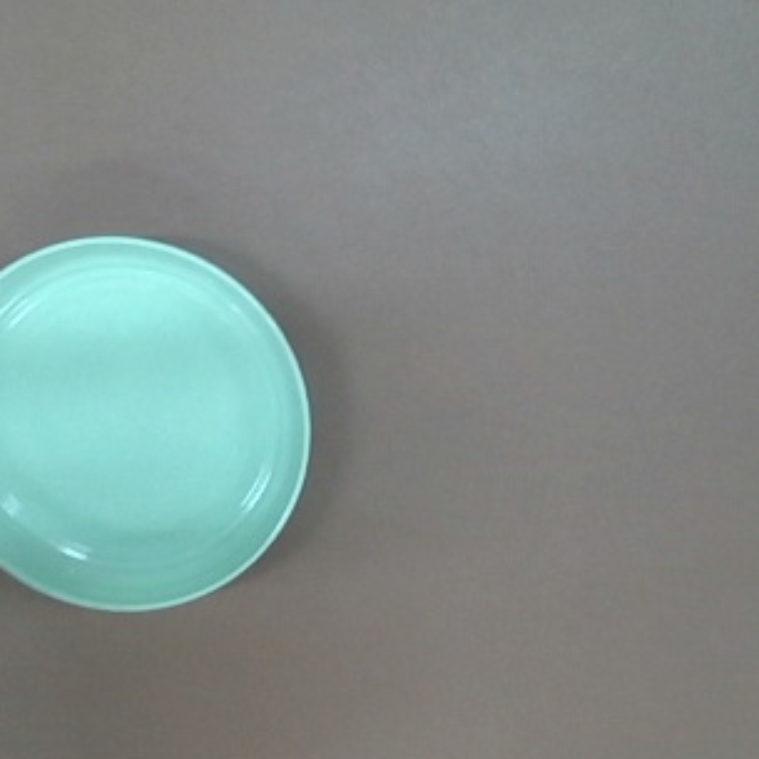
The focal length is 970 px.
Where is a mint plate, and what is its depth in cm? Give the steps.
Position in the image: (120, 424)
Opposite edges: (119, 237), (119, 610)
Apparent size = 610 - 237 = 373 px
Actual size ≈ 19.8 cm
Distance from the camera = focal length × actual size / apparent size = 970 × 19.8 / 373 = 51.5 cm
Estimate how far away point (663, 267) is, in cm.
50.2
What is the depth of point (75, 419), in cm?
52.1
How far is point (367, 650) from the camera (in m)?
0.562
